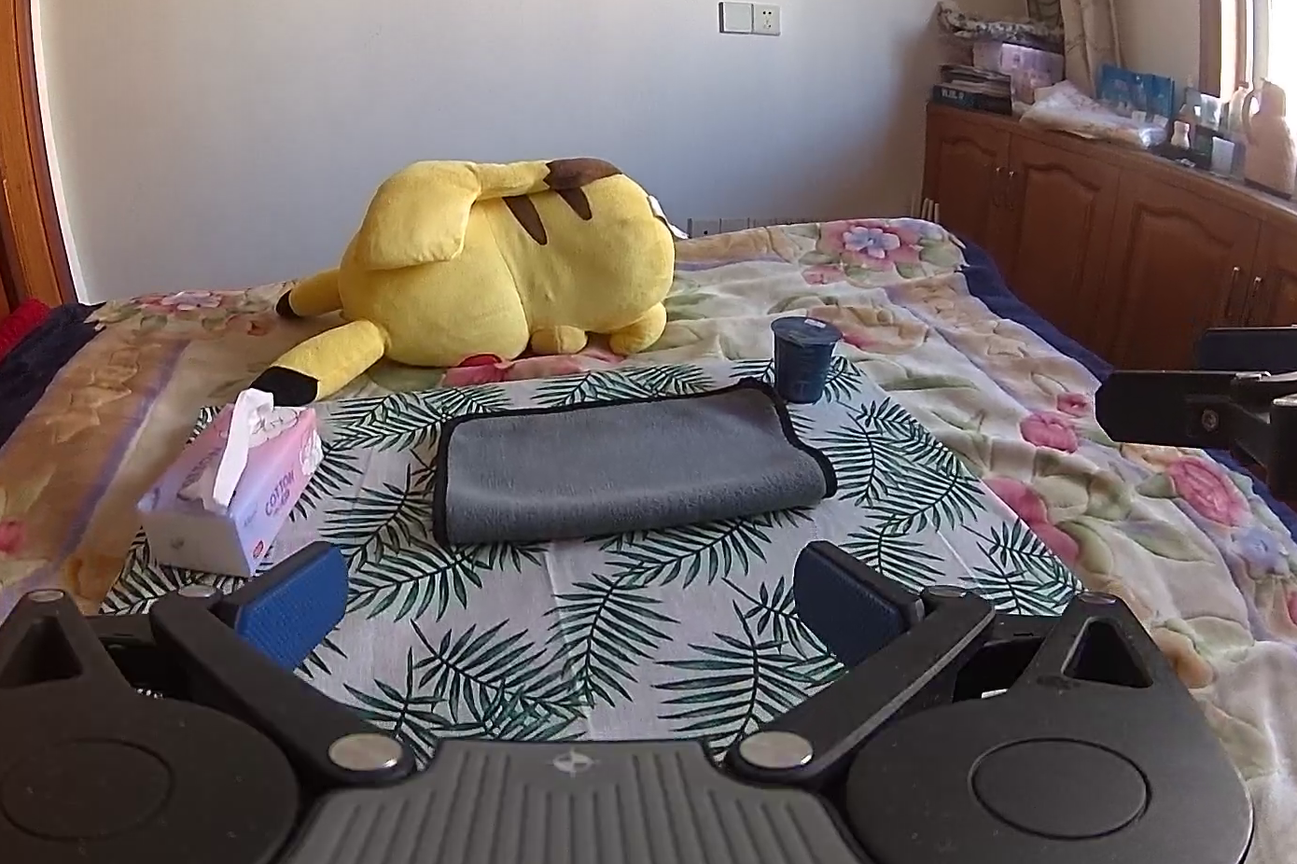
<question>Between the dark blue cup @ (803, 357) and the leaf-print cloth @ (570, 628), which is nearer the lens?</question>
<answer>the leaf-print cloth</answer>
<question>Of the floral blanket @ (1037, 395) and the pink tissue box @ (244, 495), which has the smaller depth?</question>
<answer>the pink tissue box</answer>
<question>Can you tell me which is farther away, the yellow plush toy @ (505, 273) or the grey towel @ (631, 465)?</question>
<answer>the yellow plush toy</answer>
